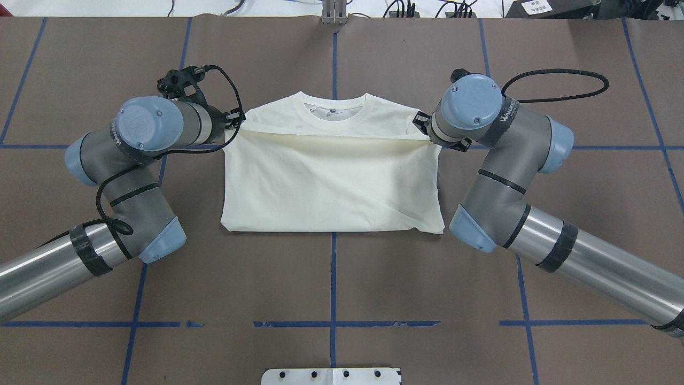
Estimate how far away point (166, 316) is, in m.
0.76
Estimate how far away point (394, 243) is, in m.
0.82
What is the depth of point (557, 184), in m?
0.87
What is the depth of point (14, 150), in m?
0.89
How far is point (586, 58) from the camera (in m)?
1.00
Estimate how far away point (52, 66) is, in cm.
97.7
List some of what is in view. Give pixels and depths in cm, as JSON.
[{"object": "aluminium frame post", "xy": [334, 12], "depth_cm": 99.2}]
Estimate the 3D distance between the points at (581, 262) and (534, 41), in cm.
75.0
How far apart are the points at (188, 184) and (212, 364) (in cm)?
39.1
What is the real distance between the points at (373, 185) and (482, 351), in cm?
40.6
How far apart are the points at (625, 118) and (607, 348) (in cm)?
55.9
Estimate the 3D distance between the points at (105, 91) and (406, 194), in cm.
79.2
